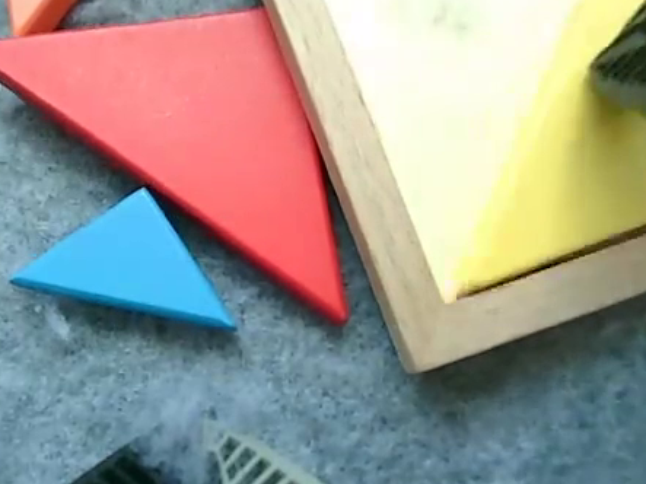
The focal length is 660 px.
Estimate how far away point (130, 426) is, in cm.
13.8
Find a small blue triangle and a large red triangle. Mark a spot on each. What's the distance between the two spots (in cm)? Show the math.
Small blue triangle: at (126, 263), depth ≈ 13.1 cm
Large red triangle: at (190, 123), depth ≈ 13.4 cm
Difference in the image plane ≈ 3.1 cm
Depth difference = 13.4 - 13.1 = 0.3 cm
Straight-line distance = sqrt(difference in the image plane^2 + depth difference^2) = sqrt(3.1^2 + 0.3^2) = 3.1 cm
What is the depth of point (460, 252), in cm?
13.1
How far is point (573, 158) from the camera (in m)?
0.130
